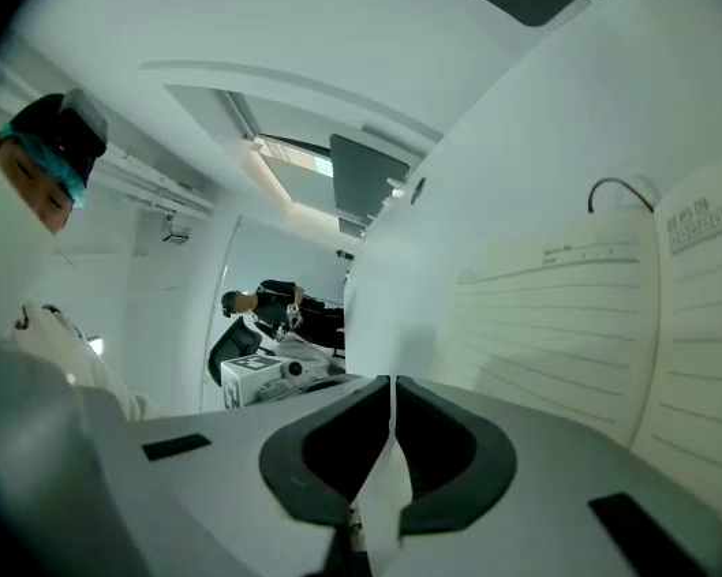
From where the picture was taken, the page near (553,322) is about 7cm away.
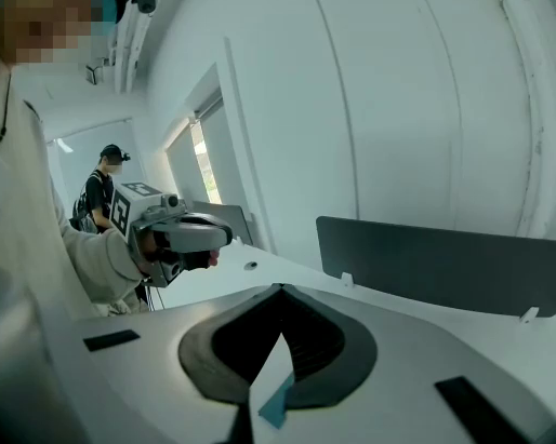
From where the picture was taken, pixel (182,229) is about 18cm away.
